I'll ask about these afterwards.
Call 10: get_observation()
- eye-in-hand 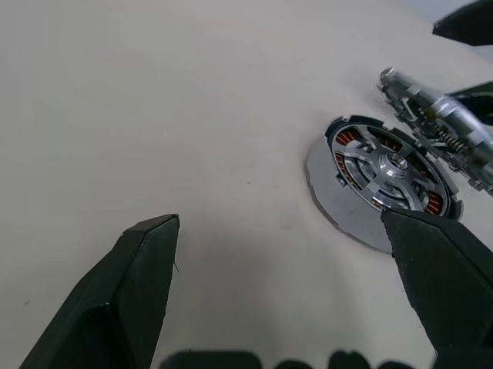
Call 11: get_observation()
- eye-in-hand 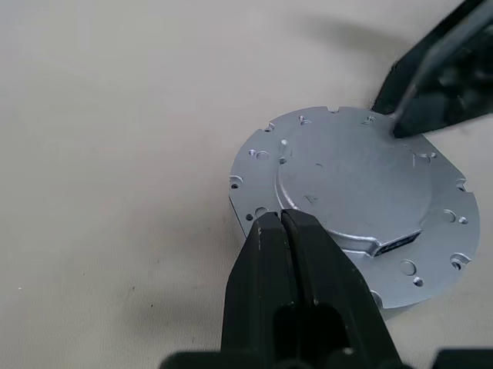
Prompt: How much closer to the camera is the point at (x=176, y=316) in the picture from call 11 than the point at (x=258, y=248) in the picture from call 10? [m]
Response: 0.030 metres.

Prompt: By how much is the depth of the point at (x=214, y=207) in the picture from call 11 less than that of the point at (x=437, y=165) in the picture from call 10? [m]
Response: 0.056 metres.

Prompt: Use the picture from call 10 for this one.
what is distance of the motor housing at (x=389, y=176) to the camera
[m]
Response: Approx. 0.175 metres.

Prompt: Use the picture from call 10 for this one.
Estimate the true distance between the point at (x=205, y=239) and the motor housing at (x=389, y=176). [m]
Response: Approx. 0.113 metres.

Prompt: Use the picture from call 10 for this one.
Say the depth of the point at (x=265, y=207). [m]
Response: Approx. 0.154 metres.

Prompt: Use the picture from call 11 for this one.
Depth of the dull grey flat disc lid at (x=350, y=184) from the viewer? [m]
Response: Approx. 0.117 metres.

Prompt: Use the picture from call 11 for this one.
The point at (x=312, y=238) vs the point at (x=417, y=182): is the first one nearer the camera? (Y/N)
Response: Y.

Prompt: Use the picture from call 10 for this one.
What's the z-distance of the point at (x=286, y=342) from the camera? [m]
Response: Approx. 0.117 metres.

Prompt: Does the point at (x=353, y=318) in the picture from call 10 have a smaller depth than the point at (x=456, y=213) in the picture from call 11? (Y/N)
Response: N.

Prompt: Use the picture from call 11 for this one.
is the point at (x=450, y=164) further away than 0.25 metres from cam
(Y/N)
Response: N.

